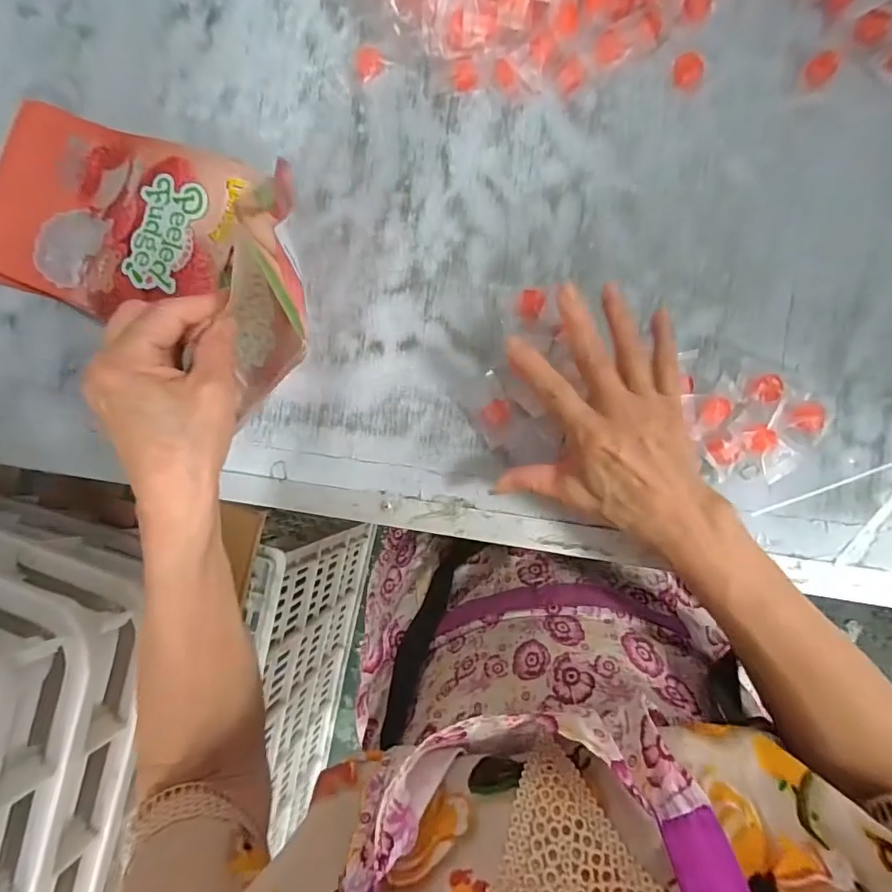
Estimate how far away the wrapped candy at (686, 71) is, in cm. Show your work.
Edge pixels: (688, 51), (688, 91)
True size ≈ 3.1 cm
Apparent size = 91 − 51 = 40 px
Focal length ≈ 490 px
Depth = focal length × true size ÷ apparent size = 490 × 3.1 ÷ 40 = 38.0 cm
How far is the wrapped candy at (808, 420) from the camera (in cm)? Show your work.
Edge pixels: (810, 397), (810, 442)
True size ≈ 3.3 cm
Apparent size = 442 − 397 = 45 px
Depth = focal length × true size ÷ apparent size = 490 × 3.3 ÷ 45 = 35.9 cm
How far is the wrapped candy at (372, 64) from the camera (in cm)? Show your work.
Edge pixels: (356, 77), (382, 53)
True size ≈ 3.1 cm
Apparent size = √((382 − 356)² + (77 − 53)²) = 35 px
Depth = focal length × true size ÷ apparent size = 490 × 3.1 ÷ 35 = 43.4 cm
